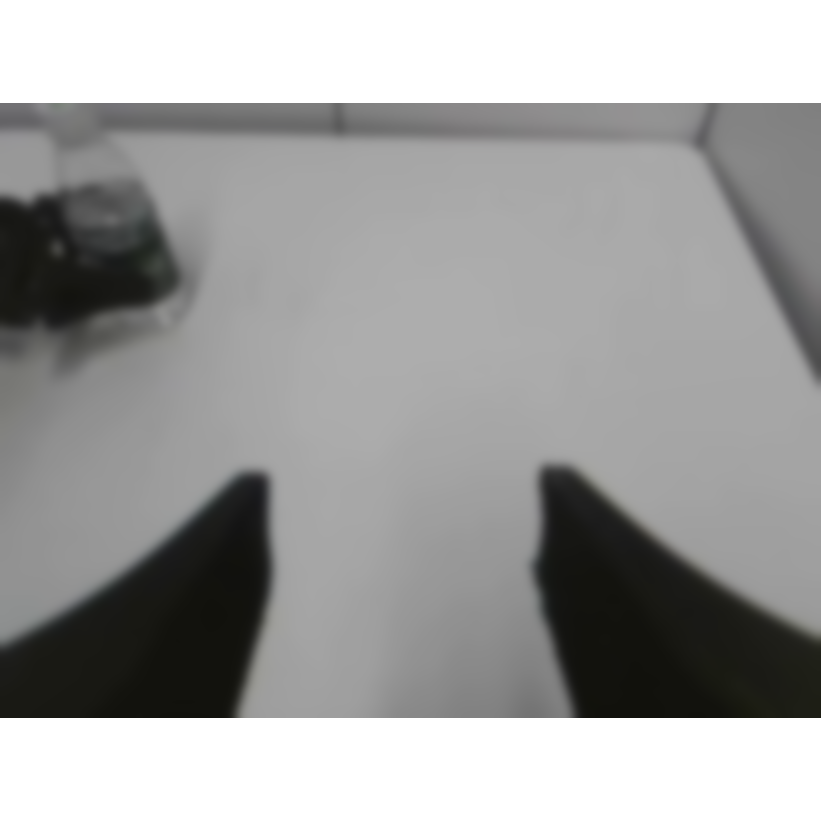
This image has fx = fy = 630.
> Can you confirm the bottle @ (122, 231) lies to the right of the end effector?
No.
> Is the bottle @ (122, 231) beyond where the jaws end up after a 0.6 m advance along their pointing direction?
No.
